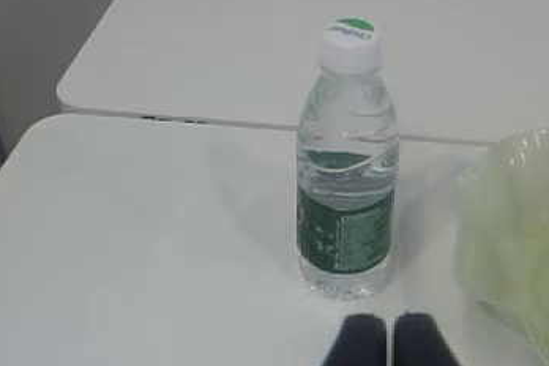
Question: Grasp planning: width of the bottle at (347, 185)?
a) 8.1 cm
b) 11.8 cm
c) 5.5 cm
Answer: c)

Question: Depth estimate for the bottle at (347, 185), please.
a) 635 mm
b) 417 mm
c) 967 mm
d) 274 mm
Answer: b)

